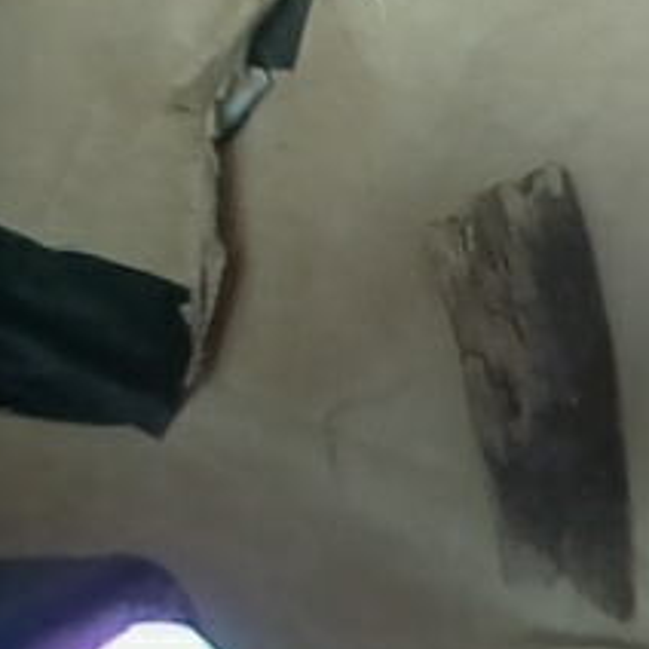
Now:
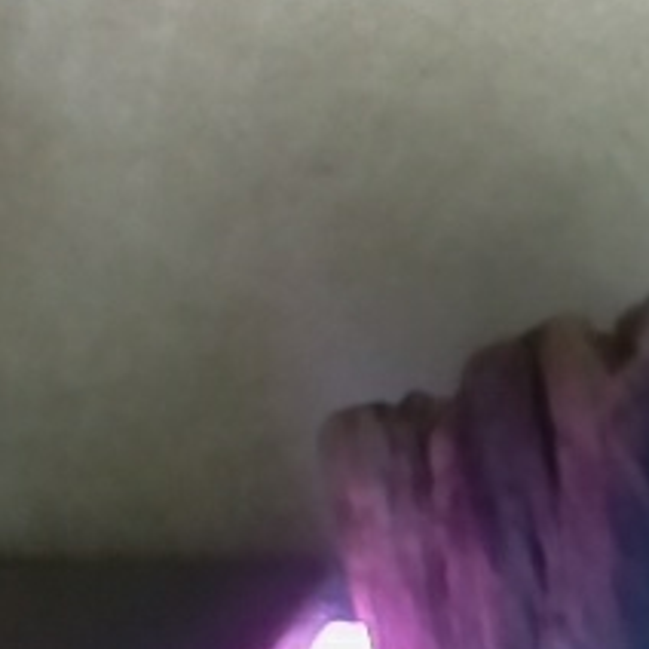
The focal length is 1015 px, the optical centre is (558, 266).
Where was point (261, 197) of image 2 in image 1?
[461, 118]
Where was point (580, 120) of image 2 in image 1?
[589, 101]
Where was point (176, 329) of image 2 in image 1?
[421, 166]
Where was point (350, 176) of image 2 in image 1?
[497, 113]
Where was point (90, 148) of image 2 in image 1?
[396, 92]
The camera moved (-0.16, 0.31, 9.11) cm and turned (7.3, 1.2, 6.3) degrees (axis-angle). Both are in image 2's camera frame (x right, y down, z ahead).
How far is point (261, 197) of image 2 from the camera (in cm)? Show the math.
In image 1: (461, 118)
Lens distortion: small
Corrected for the turn = (461, 118) rotated by (-7.3, -1.2, -6.3) degrees = (432, 260)
Shift in x = 432 - 261 = 171 px
Pixels from centre = 432 - 558 = -126 px
Depth = (focal length × move right - pixels from centre × move ahead) / shift = (1015 × (-0.16) - (-126) × 9.11) / 171 = (-162.4 - (-1147.86)) / 171 = 985.46 / 171 = 5.8 cm
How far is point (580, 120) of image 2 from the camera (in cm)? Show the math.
In image 1: (589, 101)
Lens distortion: small
Corrected for the turn = (589, 101) rotated by (-7.3, -1.2, -6.3) degrees = (556, 230)
Shift in y = 230 - 120 = 110 px
Pixels from centre = 230 - 266 = -36 px
Depth = (focal length × move down - pixels from centre × move ahead) / shift = (1015 × 0.31 - (-36) × 9.11) / 110 = (314.65 - (-327.96)) / 110 = 642.61 / 110 = 5.8 cm
